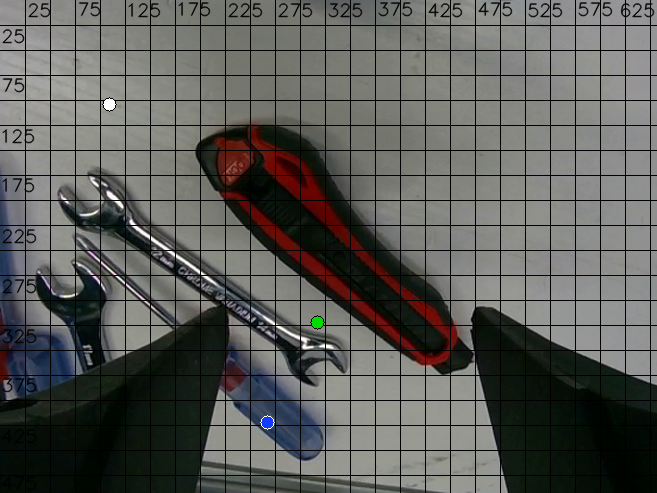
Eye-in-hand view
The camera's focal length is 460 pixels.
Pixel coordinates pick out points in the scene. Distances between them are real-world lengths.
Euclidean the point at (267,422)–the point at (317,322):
6.0 cm
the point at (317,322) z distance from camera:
22.5 cm
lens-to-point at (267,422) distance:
23.7 cm
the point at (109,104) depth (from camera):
17.3 cm
